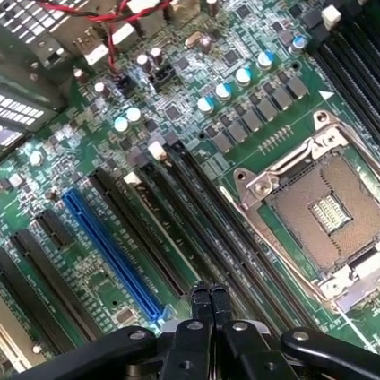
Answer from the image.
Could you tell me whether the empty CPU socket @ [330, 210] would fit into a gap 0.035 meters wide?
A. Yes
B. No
B.
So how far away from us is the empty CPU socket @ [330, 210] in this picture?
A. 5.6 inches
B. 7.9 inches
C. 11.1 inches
B.
